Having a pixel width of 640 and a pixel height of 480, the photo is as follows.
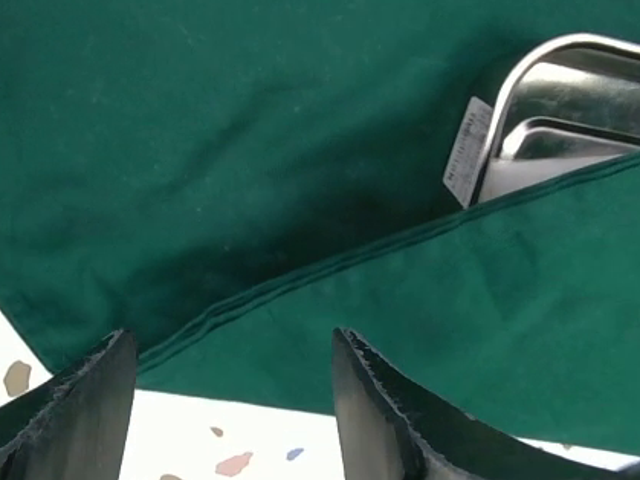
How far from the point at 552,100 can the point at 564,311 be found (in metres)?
0.092

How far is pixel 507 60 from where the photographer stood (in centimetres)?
24.6

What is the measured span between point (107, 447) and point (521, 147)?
0.223 meters

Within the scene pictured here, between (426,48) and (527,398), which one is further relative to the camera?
(527,398)

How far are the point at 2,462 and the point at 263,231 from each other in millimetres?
199

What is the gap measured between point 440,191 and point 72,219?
163 mm

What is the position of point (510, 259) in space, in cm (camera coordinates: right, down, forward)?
(7.3, 0.7, 23.6)

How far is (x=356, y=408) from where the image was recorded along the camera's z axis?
0.372 ft

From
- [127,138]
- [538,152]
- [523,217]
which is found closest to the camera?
[523,217]

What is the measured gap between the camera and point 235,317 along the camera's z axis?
24.3 centimetres

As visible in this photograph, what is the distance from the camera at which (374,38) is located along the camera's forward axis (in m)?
0.249

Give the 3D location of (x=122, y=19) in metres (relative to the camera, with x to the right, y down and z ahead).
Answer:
(-0.078, -0.087, 0.228)

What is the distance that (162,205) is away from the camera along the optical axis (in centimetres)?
25.3

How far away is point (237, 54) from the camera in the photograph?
0.240 meters

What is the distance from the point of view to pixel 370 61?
0.251m

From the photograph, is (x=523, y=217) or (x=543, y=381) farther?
(x=543, y=381)

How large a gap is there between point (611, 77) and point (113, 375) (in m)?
0.246

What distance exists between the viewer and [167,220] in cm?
25.6

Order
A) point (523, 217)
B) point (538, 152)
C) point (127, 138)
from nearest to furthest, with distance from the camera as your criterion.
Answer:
point (523, 217)
point (127, 138)
point (538, 152)

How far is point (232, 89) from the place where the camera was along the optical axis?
0.802 ft

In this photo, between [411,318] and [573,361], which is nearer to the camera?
[411,318]

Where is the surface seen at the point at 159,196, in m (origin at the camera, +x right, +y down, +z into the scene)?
(-0.069, -0.019, 0.252)

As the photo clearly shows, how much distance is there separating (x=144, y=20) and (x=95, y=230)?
0.294 feet
